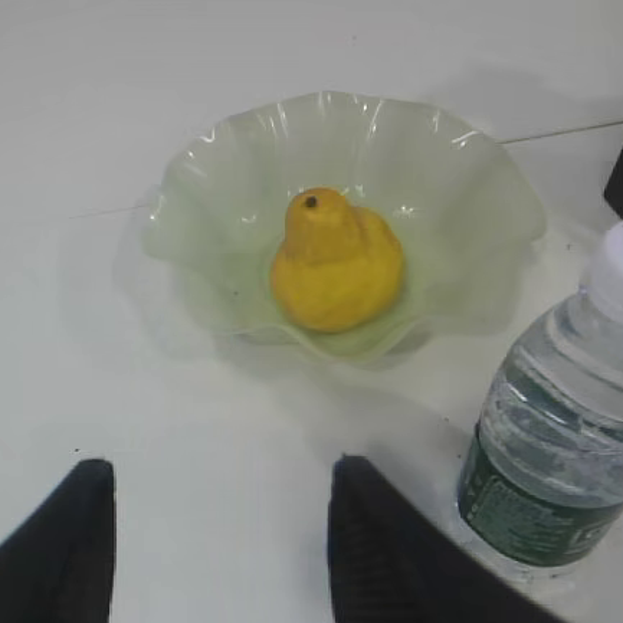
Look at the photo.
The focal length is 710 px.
I need the width of the pale green plate near (452, 193).
0.209 meters
How wide should I open the fingers to get around the yellow pear near (337, 269)?
0.067 meters
Of the two, the pale green plate near (452, 193) and the yellow pear near (337, 269), which is closest to the camera?
the yellow pear
